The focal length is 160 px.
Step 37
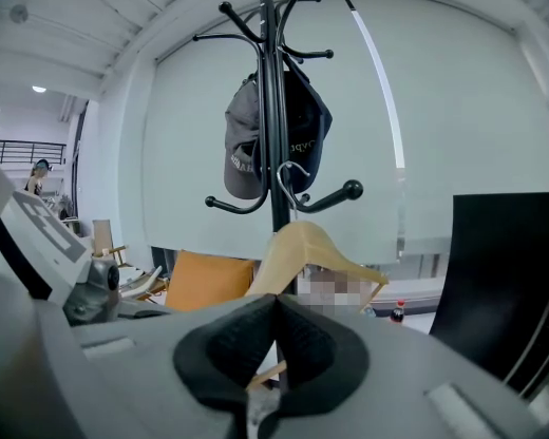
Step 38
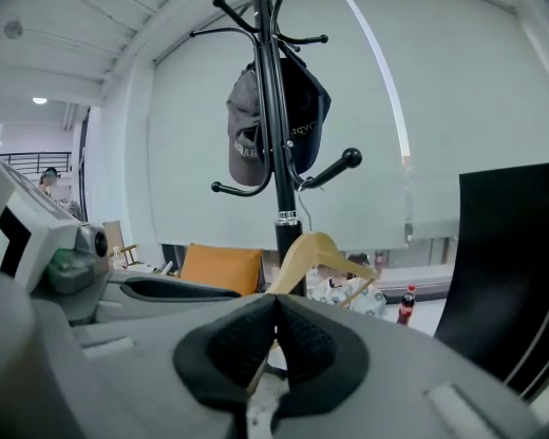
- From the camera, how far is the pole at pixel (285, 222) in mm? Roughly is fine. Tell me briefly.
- Depth: 268 mm.
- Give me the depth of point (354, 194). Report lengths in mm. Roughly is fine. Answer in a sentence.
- It's 633 mm away.
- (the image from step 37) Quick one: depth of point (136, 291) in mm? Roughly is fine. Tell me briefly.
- Depth: 568 mm.
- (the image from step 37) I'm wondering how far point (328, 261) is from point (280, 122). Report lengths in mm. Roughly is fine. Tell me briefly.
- Best guess: 227 mm.
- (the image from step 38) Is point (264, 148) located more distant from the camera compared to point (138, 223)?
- no
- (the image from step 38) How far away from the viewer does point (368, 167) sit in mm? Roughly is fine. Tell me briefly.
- 593 mm, roughly.
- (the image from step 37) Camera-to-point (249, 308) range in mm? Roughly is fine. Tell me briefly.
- 89 mm, roughly.
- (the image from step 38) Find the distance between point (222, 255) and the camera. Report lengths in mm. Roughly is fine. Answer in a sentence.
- It's roughly 655 mm from the lens.
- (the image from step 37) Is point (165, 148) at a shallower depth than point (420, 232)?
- no
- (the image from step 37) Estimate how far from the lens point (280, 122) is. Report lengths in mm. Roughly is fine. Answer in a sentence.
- I'd say 242 mm.
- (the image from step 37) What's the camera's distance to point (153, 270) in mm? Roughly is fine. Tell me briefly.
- Close to 801 mm.
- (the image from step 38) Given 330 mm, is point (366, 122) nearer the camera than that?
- no
